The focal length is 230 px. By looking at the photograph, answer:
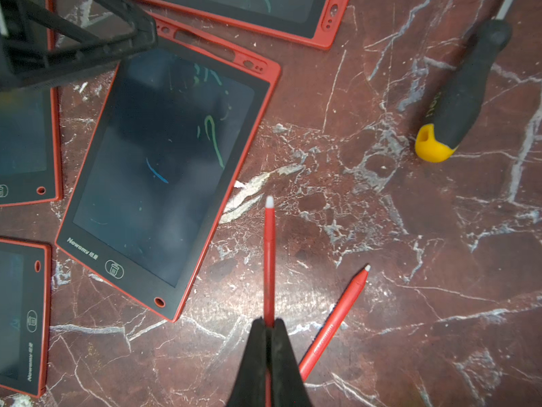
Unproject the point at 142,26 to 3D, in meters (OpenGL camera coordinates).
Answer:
(-0.077, 0.098, -0.133)

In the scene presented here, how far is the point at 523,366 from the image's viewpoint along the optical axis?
0.527 ft

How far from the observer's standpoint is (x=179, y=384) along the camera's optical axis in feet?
0.673

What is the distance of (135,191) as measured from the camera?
0.205 metres

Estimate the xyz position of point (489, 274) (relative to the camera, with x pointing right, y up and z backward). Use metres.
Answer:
(0.152, -0.046, -0.163)

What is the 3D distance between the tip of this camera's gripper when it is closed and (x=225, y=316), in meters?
0.115

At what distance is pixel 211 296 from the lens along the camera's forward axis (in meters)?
0.198

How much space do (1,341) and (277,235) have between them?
31.1cm

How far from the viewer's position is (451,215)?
6.53 inches

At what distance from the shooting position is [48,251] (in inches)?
8.81

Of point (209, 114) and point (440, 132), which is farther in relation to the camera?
point (209, 114)

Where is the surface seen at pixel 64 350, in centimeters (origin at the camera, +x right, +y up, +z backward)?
(-20.7, -13.8, -22.6)

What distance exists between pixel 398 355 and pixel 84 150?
1.048 feet

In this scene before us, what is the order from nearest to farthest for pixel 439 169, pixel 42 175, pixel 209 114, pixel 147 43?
pixel 147 43 → pixel 439 169 → pixel 209 114 → pixel 42 175

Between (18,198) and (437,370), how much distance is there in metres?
0.401

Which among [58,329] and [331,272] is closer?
[331,272]

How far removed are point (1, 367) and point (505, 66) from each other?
0.513m

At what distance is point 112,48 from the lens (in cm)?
12.4

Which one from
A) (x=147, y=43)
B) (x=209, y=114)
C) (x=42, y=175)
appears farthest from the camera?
(x=42, y=175)

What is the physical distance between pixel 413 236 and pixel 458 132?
70 millimetres

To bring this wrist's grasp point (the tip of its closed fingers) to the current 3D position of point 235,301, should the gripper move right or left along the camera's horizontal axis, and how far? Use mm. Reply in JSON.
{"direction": "left", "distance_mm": 29}

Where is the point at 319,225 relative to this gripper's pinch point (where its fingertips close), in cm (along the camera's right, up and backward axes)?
(3.9, 3.3, -8.5)

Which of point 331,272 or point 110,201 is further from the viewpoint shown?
point 110,201

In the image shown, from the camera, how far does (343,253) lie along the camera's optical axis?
7.03 inches

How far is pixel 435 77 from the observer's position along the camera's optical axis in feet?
0.542

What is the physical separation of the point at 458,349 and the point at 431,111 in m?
0.157

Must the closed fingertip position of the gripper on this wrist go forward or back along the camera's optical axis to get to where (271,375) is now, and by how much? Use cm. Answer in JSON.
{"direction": "back", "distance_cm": 2.5}
